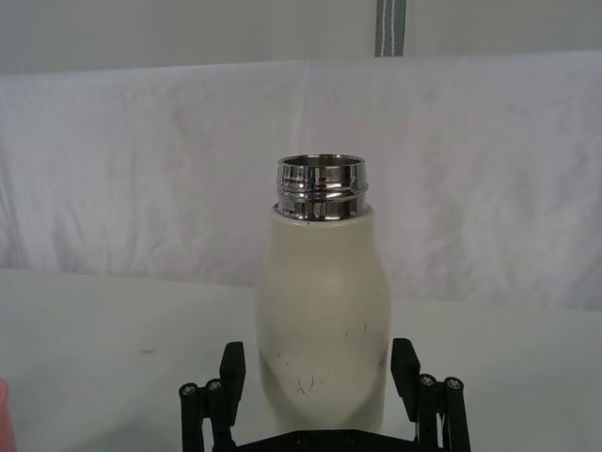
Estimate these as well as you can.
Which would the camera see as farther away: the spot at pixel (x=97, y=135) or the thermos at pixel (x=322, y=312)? The spot at pixel (x=97, y=135).
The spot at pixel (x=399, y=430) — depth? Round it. 12 inches.
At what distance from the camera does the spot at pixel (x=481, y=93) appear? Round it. 18 inches.
